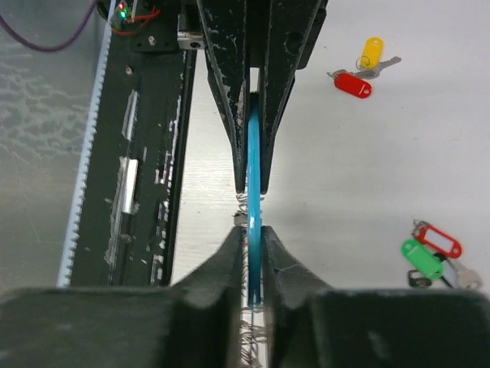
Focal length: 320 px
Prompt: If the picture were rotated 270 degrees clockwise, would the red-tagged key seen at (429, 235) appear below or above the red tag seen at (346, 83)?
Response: Above

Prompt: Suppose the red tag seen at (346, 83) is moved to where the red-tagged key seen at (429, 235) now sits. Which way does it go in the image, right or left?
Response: Right

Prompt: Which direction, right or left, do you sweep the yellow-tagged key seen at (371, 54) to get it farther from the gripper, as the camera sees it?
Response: Right

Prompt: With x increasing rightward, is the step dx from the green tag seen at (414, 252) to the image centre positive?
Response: No

